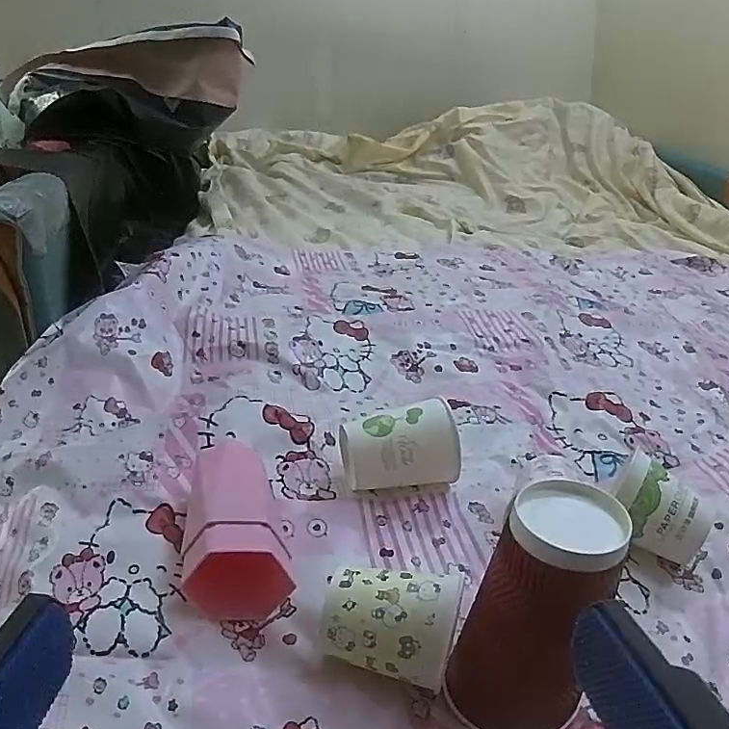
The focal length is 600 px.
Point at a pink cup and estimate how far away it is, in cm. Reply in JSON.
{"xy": [233, 546], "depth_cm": 32.7}
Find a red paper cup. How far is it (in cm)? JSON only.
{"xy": [511, 672], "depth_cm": 26.5}
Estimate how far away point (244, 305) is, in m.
0.720
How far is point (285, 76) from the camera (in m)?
1.463
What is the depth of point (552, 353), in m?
0.645
